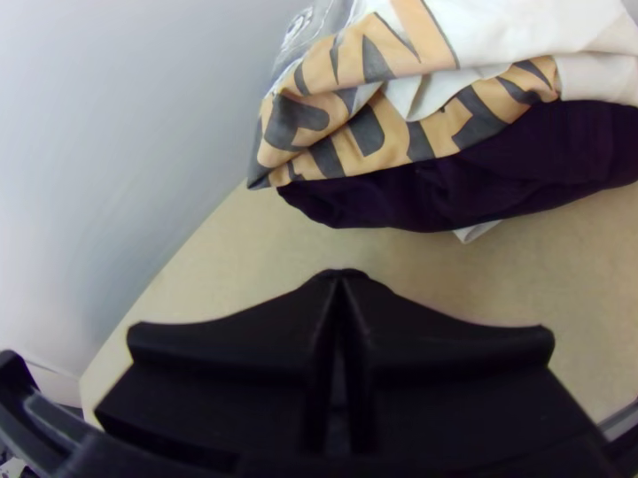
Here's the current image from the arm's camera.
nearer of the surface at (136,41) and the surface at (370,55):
The surface at (370,55)
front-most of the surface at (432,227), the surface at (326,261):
The surface at (432,227)
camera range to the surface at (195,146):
465 millimeters
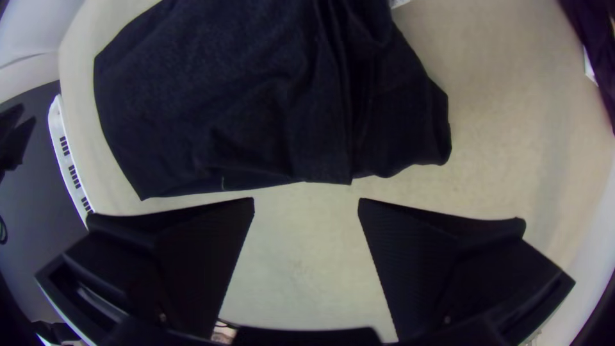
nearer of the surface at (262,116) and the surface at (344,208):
The surface at (262,116)
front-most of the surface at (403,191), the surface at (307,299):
The surface at (403,191)
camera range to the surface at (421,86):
114 millimeters
